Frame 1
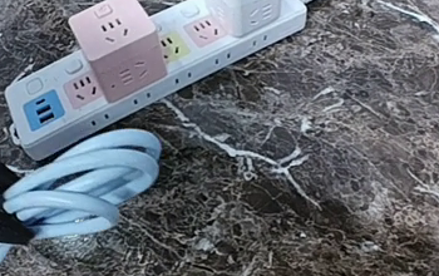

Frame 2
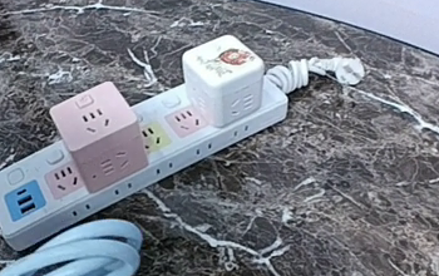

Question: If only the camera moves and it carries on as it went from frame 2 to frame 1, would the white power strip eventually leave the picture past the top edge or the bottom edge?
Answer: the top edge

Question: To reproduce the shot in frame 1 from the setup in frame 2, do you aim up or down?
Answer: down

